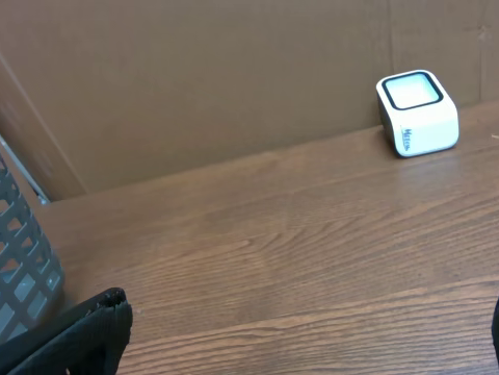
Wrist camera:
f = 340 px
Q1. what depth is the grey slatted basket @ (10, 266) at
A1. 29.2 centimeters

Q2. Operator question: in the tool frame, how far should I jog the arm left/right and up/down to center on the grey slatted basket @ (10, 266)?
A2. 24.9 centimeters left, 11.7 centimeters down

